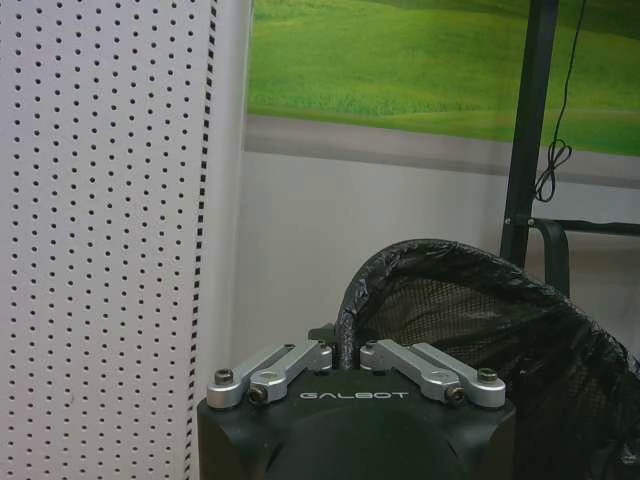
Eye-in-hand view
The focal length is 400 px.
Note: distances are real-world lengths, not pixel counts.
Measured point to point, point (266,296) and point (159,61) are 64cm apart.
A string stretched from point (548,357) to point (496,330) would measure 4cm.
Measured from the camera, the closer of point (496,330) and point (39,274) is point (496,330).
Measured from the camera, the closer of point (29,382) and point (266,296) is point (29,382).
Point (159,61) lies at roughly 38cm from the camera.
